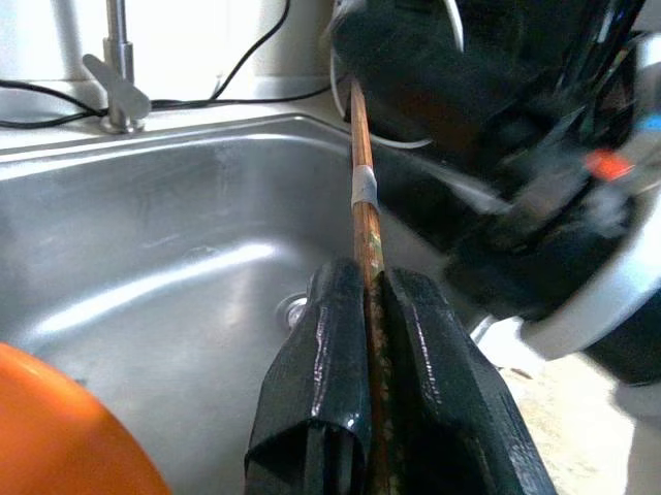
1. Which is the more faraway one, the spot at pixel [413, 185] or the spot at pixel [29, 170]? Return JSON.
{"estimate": "spot at pixel [29, 170]"}
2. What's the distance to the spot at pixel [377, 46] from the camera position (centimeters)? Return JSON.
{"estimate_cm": 11.6}
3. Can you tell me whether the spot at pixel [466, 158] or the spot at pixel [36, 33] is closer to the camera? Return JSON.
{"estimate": "spot at pixel [466, 158]"}
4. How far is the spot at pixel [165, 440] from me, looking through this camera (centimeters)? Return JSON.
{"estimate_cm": 37.5}
